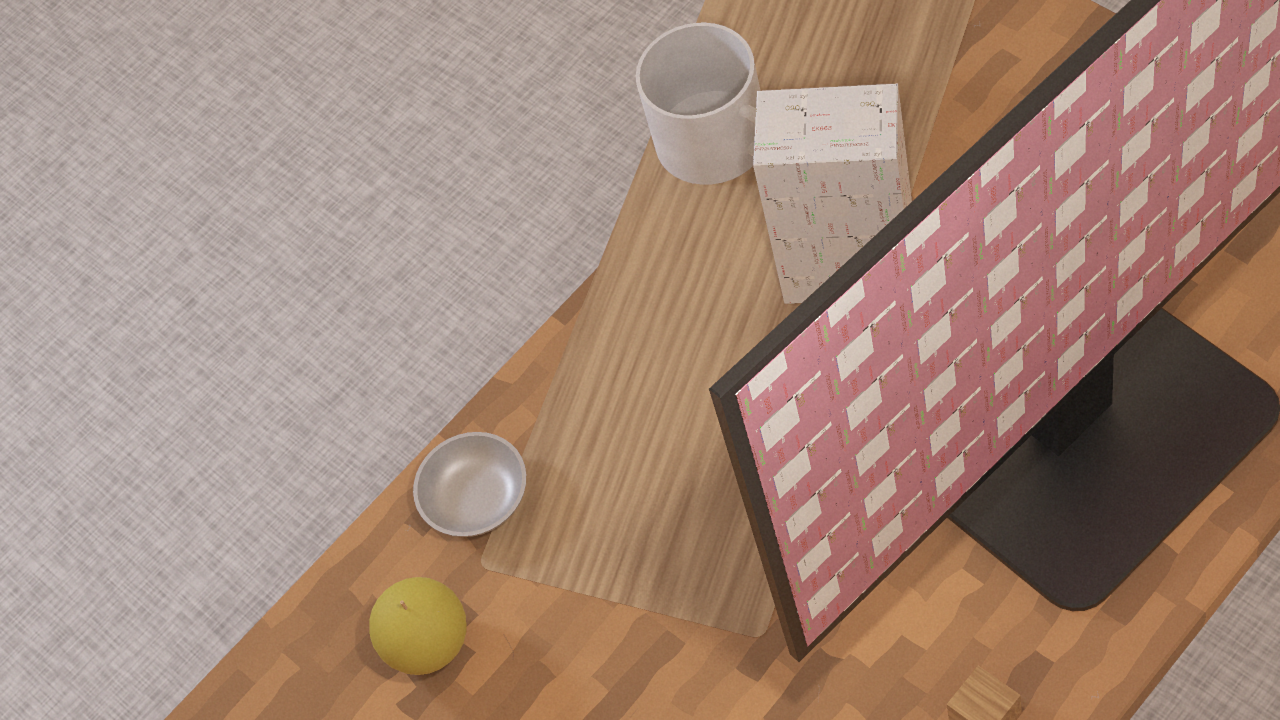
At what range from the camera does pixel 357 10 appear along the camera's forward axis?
2594 millimetres

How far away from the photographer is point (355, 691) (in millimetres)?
1461

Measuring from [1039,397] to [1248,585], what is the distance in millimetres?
803

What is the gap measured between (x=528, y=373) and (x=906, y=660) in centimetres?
36.2

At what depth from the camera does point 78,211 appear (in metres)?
2.513

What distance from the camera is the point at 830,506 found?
1188mm

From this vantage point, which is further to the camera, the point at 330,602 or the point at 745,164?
the point at 745,164

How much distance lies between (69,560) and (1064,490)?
1.241 meters

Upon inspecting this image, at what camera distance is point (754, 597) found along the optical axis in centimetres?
144.3

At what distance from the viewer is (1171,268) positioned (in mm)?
1347

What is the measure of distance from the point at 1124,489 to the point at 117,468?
1.273 meters

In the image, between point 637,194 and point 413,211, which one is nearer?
point 637,194

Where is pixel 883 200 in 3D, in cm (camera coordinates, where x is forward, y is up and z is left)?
(142.9, 10.8, -16.5)

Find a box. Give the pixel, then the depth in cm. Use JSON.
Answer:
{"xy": [827, 176], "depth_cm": 140.9}

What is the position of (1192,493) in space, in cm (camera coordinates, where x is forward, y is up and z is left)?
(141.4, -9.0, -37.1)

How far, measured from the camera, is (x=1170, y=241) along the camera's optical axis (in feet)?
4.320

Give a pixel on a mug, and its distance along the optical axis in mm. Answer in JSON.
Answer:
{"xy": [697, 86], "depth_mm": 1654}

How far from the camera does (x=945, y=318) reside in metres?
1.143

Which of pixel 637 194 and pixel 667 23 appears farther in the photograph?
pixel 667 23
